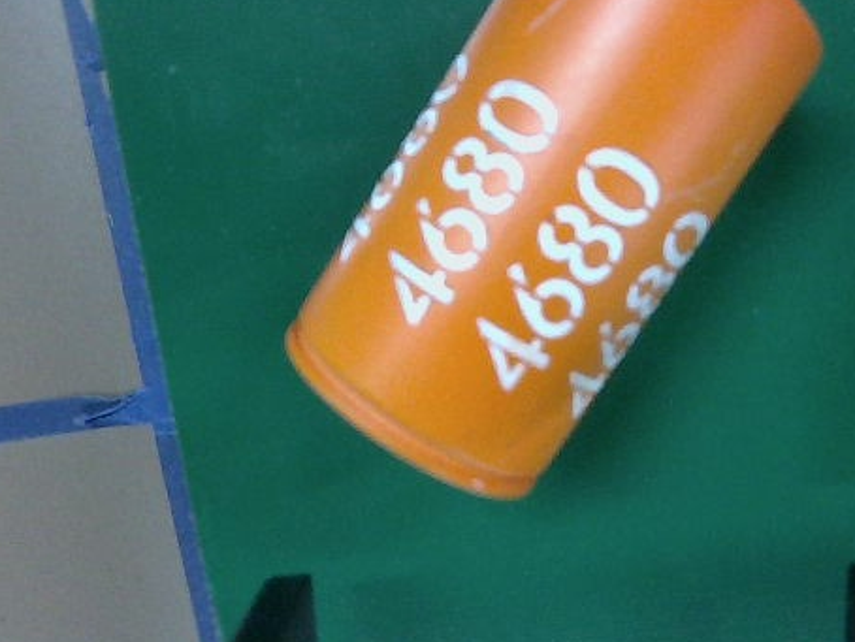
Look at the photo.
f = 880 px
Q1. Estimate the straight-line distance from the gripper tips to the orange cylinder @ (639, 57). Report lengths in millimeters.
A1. around 98 millimeters

